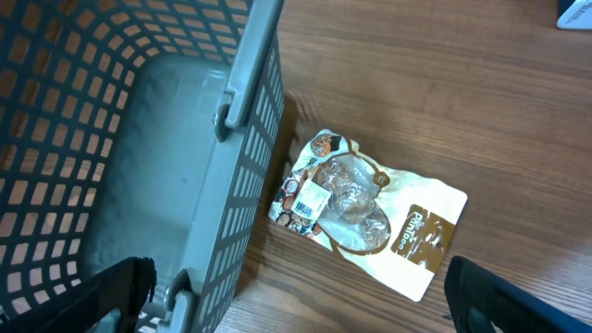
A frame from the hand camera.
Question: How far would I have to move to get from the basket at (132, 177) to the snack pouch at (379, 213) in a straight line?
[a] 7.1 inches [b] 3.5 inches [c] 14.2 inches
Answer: c

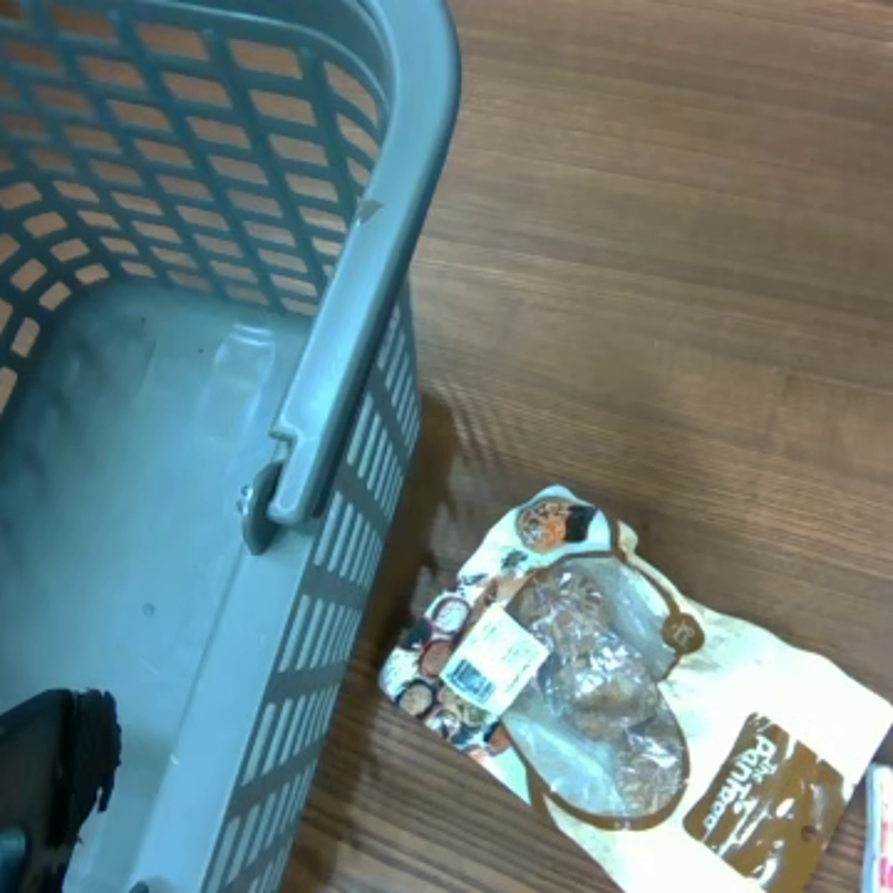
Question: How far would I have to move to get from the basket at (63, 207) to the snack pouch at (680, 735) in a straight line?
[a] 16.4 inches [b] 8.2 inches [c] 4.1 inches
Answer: a

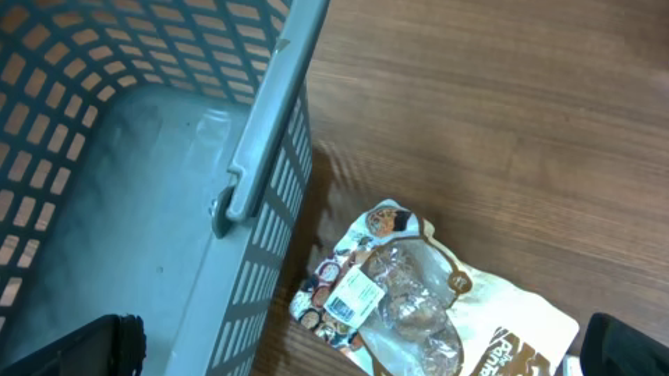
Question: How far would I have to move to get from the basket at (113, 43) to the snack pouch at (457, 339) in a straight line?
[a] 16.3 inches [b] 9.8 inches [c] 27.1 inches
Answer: a

